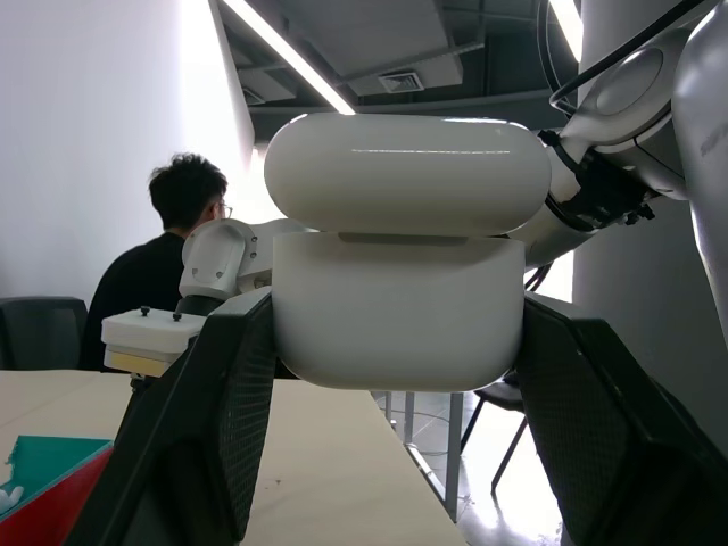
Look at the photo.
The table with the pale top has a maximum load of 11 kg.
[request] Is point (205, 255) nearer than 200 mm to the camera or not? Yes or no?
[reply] no
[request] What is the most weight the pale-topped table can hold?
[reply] 11 kg
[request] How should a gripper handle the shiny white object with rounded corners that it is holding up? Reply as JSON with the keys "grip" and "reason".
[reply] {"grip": "gentle but secure, on its two sides", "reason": "its smooth, glossy surface could slip or get scratched"}
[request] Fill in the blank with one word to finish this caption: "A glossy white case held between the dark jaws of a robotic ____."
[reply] Gripper
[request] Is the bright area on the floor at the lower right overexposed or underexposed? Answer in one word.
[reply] Overexposed
